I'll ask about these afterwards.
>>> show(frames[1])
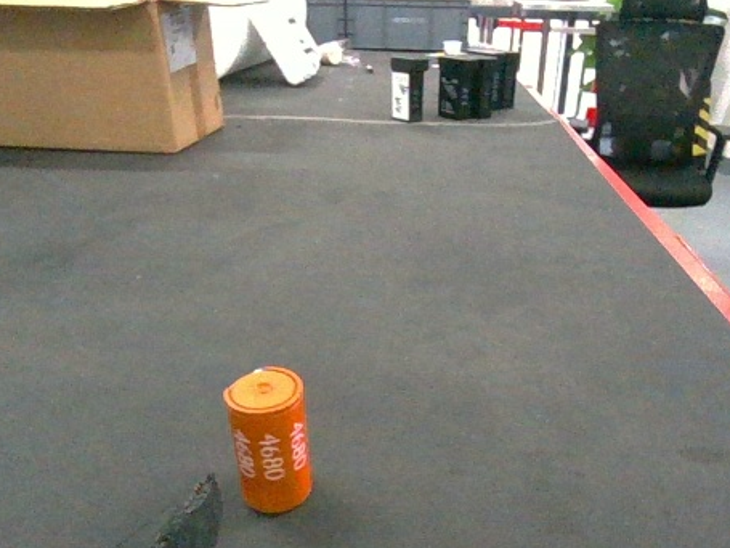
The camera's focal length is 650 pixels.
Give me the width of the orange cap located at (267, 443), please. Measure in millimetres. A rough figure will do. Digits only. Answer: 43
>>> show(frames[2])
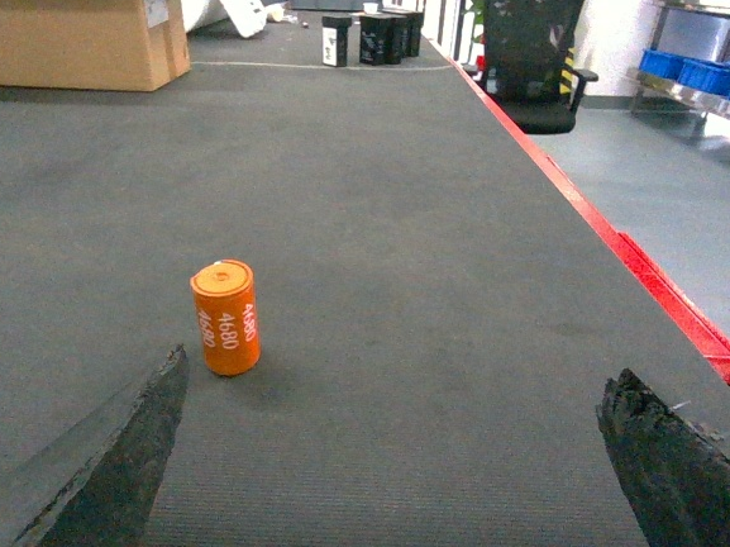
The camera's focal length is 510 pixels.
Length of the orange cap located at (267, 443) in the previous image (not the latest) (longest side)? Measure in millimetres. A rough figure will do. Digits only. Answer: 89
